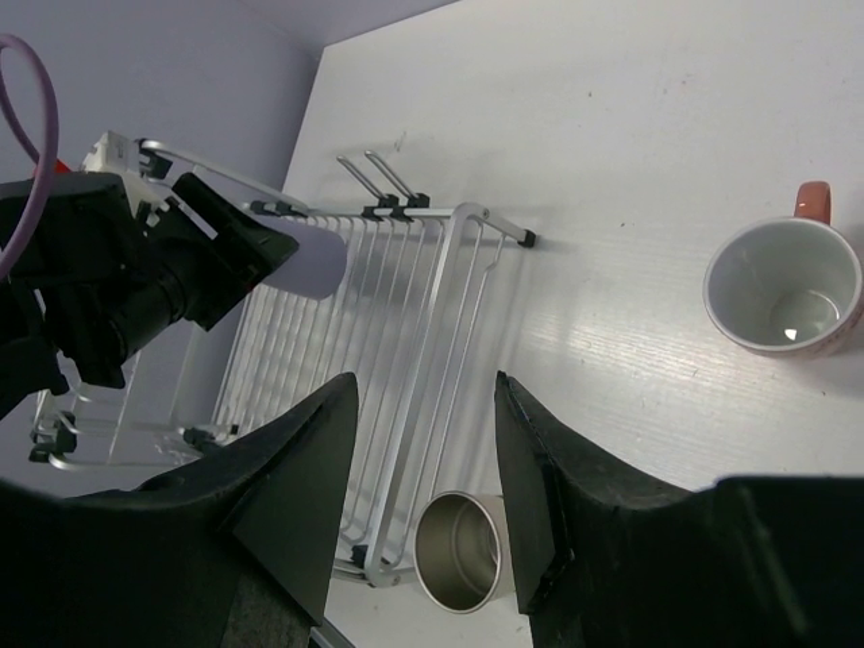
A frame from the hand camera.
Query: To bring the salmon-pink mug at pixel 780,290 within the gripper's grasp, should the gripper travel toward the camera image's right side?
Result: Yes
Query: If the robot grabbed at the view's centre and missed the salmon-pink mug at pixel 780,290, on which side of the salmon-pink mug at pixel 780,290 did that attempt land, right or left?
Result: Left
